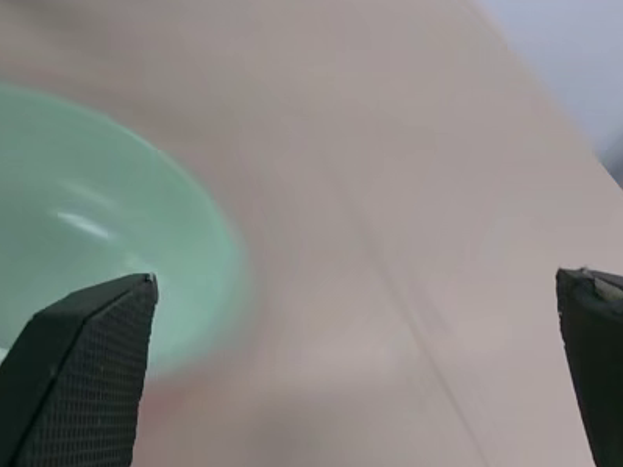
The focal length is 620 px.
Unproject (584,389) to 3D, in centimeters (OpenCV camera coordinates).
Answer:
(4.1, 2.3, 9.2)

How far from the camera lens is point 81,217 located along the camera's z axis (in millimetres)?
262

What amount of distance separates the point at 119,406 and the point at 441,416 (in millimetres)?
270

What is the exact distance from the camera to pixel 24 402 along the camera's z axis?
0.06 metres

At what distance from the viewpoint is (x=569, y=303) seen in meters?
0.10

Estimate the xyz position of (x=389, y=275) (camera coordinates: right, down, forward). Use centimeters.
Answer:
(4.7, 2.6, 37.9)

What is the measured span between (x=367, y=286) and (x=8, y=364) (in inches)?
11.92

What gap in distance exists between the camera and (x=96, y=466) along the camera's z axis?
75mm

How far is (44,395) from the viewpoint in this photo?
0.06 metres

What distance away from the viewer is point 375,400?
0.31 metres

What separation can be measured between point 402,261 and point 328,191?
0.211ft

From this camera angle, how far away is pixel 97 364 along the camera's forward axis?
0.08 meters

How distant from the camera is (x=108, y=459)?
0.08 metres

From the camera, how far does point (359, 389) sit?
312 mm

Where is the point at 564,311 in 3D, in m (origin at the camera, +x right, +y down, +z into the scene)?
(0.040, 0.012, 0.099)
